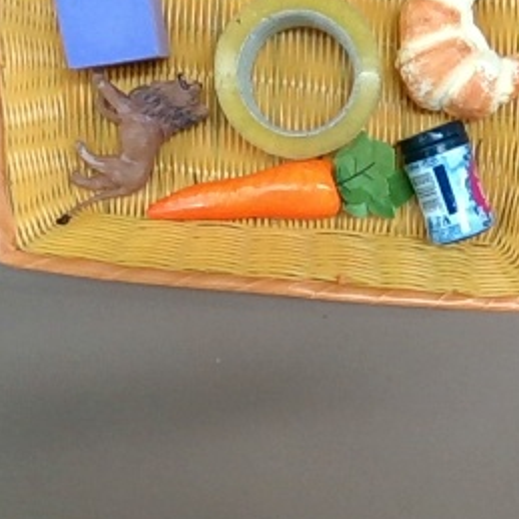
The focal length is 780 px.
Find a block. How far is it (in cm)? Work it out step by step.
Position in the image: (111, 21)
Opposite edges: (59, 19), (162, 4)
Span in pixels = sqrt((162 - 59)^2 + (19 - 4)^2) = 104 px
True span: about 6.6 cm
Depth = focal length * true span / span in pixels = 780 * 6.6 / 104 = 49.5 cm
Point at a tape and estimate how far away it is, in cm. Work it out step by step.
Position in the image: (289, 9)
Opposite edges: (215, 73), (379, 73)
Span in pixels = 379 - 215 = 164 px
True span: about 10.9 cm
Depth = focal length * true span / span in pixels = 780 * 10.9 / 164 = 51.8 cm
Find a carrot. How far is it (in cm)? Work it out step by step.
Position in the image: (299, 189)
Opposite edges: (148, 207), (337, 186)
Span in pixels = sqrt((337 - 148)^2 + (207 - 186)^2) = 190 px
True span: about 14.1 cm
Depth = focal length * true span / span in pixels = 780 * 14.1 / 190 = 57.9 cm
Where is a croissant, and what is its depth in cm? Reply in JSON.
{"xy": [453, 75], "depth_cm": 51.2}
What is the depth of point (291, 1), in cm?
50.4
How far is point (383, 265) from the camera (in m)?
0.547
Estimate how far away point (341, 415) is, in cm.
60.5
